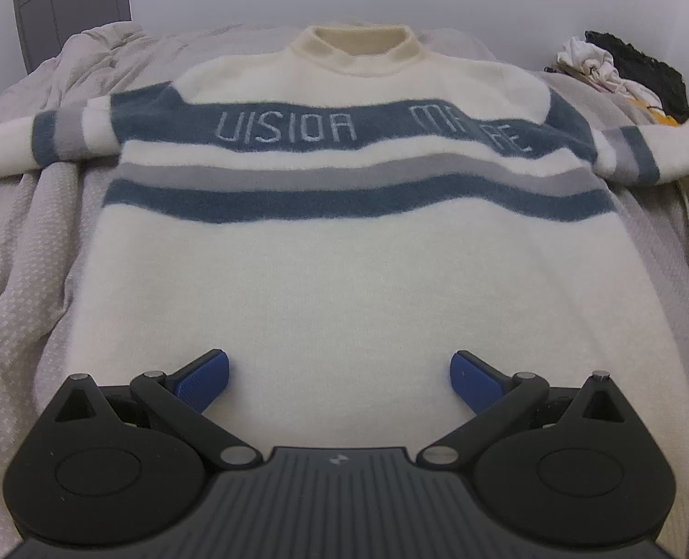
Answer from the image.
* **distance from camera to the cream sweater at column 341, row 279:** 18 cm
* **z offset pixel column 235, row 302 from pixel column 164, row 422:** 10 cm
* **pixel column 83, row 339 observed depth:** 14 cm
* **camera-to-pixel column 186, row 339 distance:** 15 cm
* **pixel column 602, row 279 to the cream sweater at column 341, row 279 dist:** 19 cm
